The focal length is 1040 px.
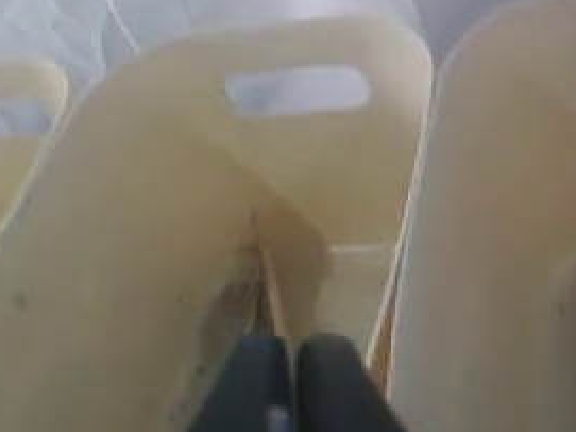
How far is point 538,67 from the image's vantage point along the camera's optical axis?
1.463 ft

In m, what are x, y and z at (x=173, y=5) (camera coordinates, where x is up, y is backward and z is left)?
(0.139, -0.685, 0.076)

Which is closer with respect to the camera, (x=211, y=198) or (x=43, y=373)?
(x=43, y=373)

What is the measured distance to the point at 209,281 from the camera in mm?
562

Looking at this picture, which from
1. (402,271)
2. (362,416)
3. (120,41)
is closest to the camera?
(362,416)

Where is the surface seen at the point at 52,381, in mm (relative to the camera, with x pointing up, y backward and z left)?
(-71, -459, 102)

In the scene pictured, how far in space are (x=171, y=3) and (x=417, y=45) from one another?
28.5 centimetres

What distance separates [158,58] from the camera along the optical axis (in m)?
0.50

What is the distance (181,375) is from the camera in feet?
1.76

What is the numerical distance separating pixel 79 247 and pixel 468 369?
0.19 meters

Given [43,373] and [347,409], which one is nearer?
[347,409]

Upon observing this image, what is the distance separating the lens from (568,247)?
49.7 centimetres

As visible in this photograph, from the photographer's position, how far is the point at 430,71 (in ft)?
1.40

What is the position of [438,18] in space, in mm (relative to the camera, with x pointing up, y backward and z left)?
(119, -625, -91)

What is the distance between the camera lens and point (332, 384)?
0.10m

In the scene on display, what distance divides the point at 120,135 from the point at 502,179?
0.600 ft

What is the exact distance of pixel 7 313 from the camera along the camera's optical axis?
0.44m

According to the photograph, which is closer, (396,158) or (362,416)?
(362,416)

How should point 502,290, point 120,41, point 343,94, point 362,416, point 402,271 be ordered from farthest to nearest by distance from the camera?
point 120,41 → point 343,94 → point 502,290 → point 402,271 → point 362,416

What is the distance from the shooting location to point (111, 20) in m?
0.71

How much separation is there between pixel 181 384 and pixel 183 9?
26.8cm

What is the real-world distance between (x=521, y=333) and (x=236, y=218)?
16.9 centimetres

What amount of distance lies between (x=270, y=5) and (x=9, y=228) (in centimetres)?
27.7
